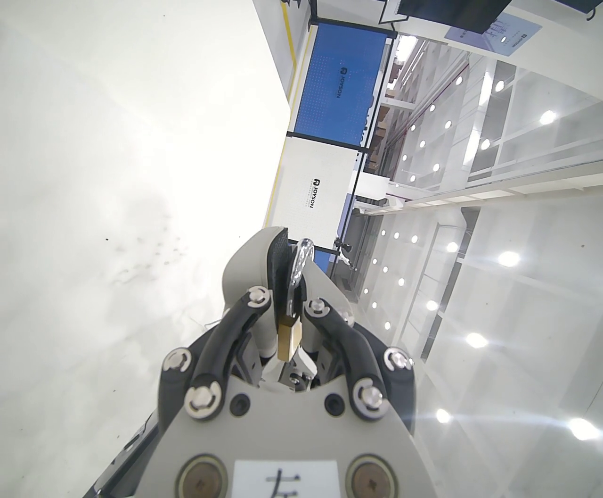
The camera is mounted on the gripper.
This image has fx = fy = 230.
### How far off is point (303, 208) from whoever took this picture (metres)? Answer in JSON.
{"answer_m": 3.20}

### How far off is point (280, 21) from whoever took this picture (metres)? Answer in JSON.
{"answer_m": 1.88}

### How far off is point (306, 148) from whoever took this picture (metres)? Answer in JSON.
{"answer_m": 3.04}

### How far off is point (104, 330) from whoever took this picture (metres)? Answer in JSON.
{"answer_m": 0.19}

